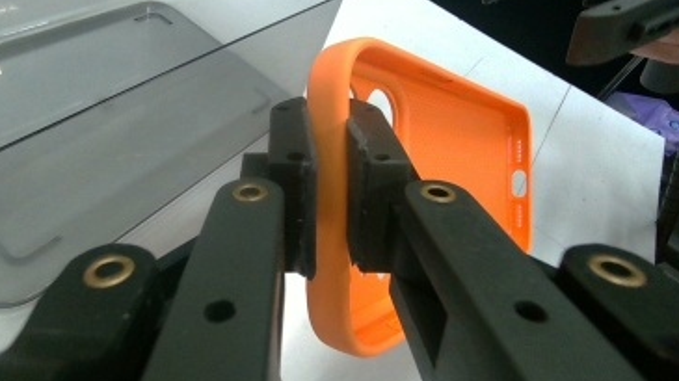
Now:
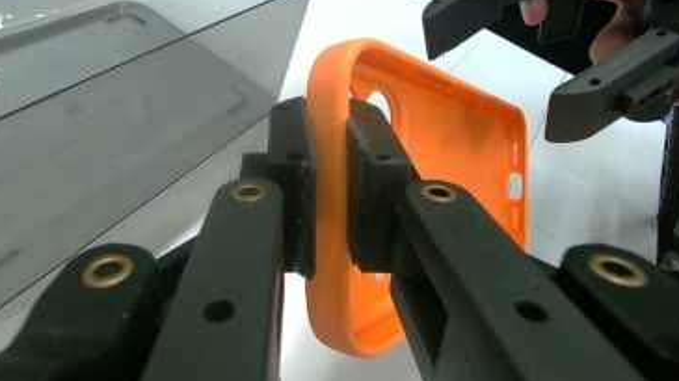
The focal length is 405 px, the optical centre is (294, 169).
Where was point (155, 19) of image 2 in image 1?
[181, 20]
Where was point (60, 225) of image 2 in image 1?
[101, 216]
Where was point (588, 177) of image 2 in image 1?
[592, 186]
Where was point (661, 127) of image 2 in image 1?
[663, 139]
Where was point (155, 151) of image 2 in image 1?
[188, 148]
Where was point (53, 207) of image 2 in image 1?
[98, 198]
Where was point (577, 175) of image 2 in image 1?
[581, 184]
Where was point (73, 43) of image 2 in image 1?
[102, 40]
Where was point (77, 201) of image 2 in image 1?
[118, 194]
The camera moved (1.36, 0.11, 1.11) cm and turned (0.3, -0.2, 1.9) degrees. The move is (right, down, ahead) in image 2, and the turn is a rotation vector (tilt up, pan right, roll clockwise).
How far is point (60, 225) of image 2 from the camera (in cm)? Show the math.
In image 1: (101, 216)
Lens distortion: small
Without the rotation = (101, 216) rotated by (-0.3, 0.2, -1.9) degrees = (104, 224)
Parallax in x = 104 - 60 = 44 px
Pixels from centre = 104 - 294 = -190 px
Depth = (focal length * move right - pixels from centre * move ahead) / parallax = (405 * 1.36 - (-190) * 1.11) / 44 = (550.8 - (-210.9)) / 44 = 761.7 / 44 = 17.3 cm
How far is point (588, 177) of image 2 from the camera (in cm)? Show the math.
In image 1: (592, 186)
Lens distortion: small
Without the rotation = (592, 186) rotated by (-0.3, 0.2, -1.9) degrees = (595, 178)
Parallax in x = 595 - 588 = 7 px, too small to triangulate
Depth by eye ~ 33.4 cm
